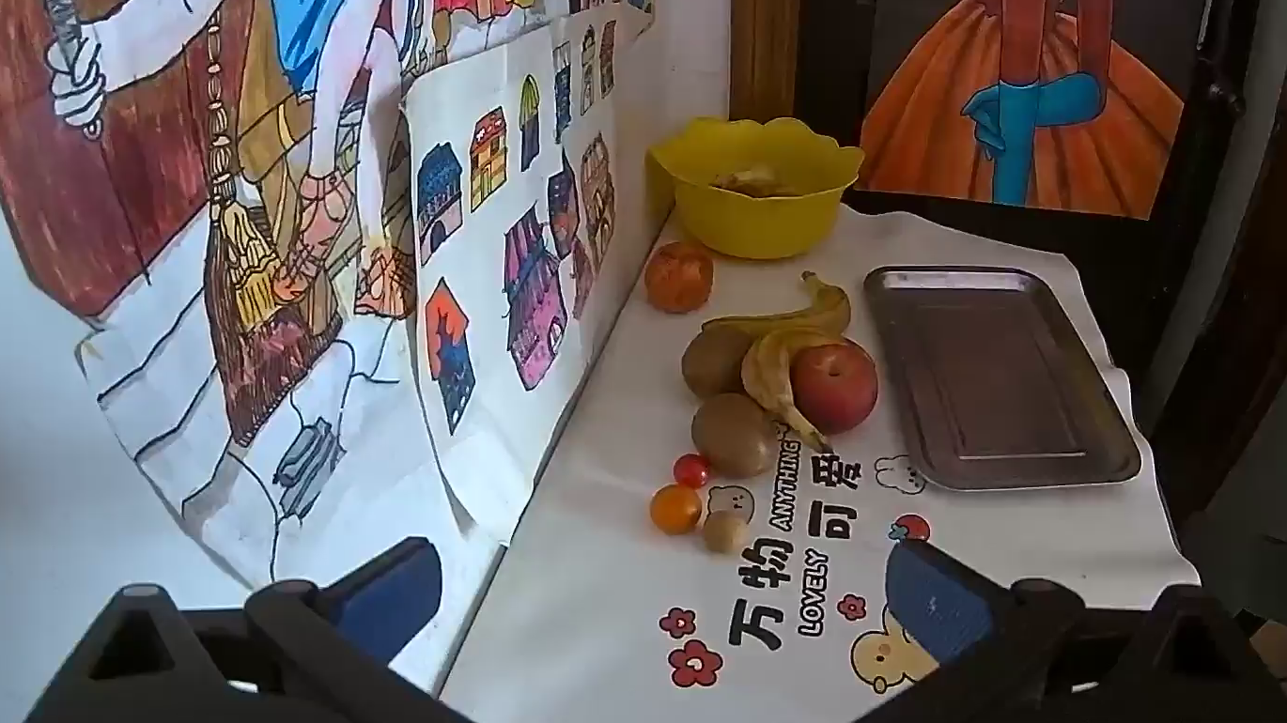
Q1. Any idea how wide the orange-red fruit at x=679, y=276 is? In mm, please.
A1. About 62 mm.

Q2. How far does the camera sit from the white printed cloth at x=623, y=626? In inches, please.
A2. It's 15.5 in away.

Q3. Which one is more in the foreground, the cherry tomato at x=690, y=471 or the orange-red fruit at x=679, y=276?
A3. The cherry tomato is nearer the lens.

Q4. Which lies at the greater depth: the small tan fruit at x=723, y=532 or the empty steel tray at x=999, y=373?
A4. The empty steel tray, it's more distant.

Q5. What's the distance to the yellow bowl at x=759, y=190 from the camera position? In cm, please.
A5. Approximately 64.5 cm.

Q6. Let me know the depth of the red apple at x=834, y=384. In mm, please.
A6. 488 mm from the camera.

